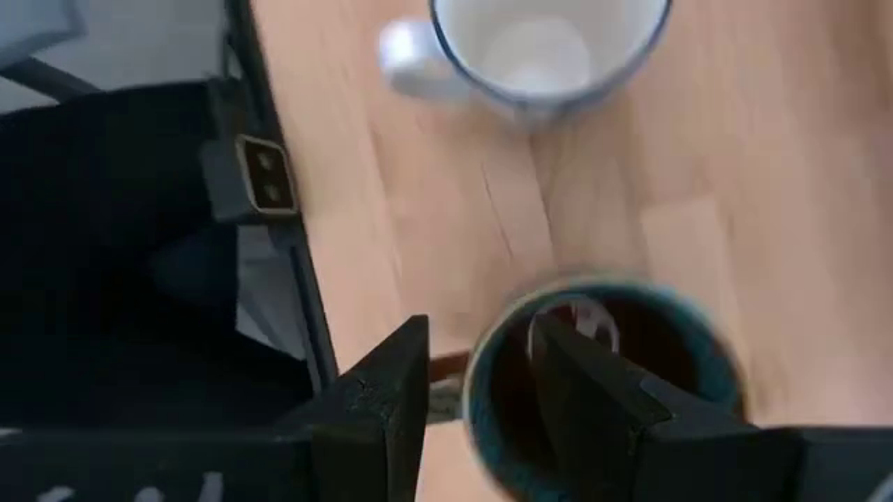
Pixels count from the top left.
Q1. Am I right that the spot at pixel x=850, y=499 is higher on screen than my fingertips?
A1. no

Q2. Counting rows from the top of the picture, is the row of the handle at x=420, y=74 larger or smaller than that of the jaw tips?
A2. smaller

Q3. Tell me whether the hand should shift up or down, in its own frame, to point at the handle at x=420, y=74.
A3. up

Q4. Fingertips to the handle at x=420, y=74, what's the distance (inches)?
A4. about 4.6 inches

